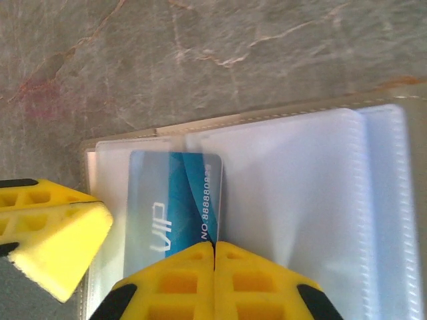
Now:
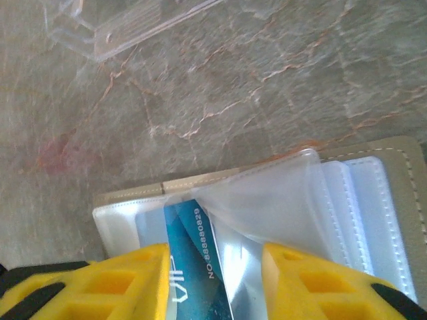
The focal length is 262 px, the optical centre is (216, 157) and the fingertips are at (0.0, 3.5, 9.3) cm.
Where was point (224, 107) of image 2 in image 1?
[287, 29]
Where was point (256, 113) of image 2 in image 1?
[333, 39]
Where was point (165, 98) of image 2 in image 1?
[203, 14]
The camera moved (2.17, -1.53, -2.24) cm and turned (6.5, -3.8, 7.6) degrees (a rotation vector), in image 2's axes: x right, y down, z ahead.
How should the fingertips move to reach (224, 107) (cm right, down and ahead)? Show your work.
Same point in image 1: (287, 29)
Lens distortion: small
Without the rotation = (287, 29) rotated by (-6.5, 3.8, -7.6) degrees = (287, 53)
Shift in x = 287 − 224 = 63 px
Pixels from centre = 287 − 216 = 71 px
Depth = (focal length × move right − pixels from centre × move ahead) / shift = (262 × 2.17 − 71 × (-2.24)) / 63 = (568.54 − (-159.04)) / 63 = 727.58 / 63 = 11.5 cm
Right of the camera = (x − centre x) × depth / focal length = (224 − 216) × 11.5 / 262 = 0.4 cm
Down from the camera = (y − centre y) × depth / focal length = (107 − 157) × 11.5 / 262 = -2.2 cm
From the fingertips = (right, down, depth) − fingertips = (0.4, -2.2, 11.5) − (0.0, 3.5, 9.3) = (0.4, -5.7, 2.2) cm
Would closing now pinch that exact spot? no
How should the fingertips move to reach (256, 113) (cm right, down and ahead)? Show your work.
Same point in image 1: (333, 39)
Lens distortion: small
Without the rotation = (333, 39) rotated by (-6.5, 3.8, -7.6) degrees = (334, 55)
Shift in x = 334 − 256 = 78 px
Pixels from centre = 334 − 216 = 118 px
Depth = (focal length × move right − pixels from centre × move ahead) / shift = (262 × 2.17 − 118 × (-2.24)) / 78 = (568.54 − (-264.32)) / 78 = 832.86 / 78 = 10.7 cm
Right of the camera = (x − centre x) × depth / focal length = (256 − 216) × 10.7 / 262 = 1.6 cm
Down from the camera = (y − centre y) × depth / focal length = (113 − 157) × 10.7 / 262 = -1.8 cm
From the fingertips = (right, down, depth) − fingertips = (1.6, -1.8, 10.7) − (0.0, 3.5, 9.3) = (1.6, -5.3, 1.4) cm
Would closing now pinch that exact spot? no
